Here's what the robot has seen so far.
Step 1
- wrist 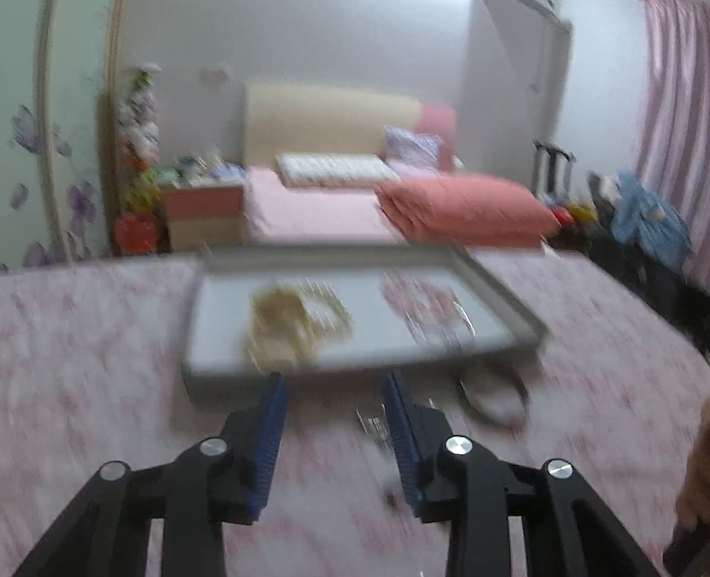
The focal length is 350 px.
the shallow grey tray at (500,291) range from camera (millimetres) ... 376
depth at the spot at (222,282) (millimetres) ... 364
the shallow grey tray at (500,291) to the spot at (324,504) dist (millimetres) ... 303
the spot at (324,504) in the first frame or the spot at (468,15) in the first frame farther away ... spot at (468,15) in the first frame
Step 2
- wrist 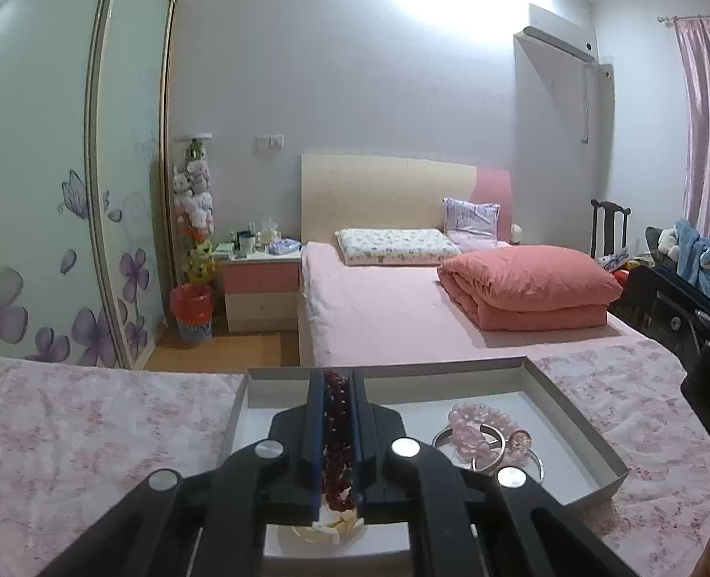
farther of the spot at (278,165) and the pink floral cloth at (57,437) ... spot at (278,165)
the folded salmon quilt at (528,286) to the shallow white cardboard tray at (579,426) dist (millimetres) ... 952
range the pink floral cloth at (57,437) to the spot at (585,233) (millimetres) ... 3383
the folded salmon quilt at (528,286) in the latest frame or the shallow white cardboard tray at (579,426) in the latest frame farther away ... folded salmon quilt
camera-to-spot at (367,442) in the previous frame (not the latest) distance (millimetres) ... 215
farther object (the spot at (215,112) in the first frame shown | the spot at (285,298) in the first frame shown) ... spot at (215,112) in the first frame shown
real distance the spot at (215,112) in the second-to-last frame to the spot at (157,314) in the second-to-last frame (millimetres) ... 1988
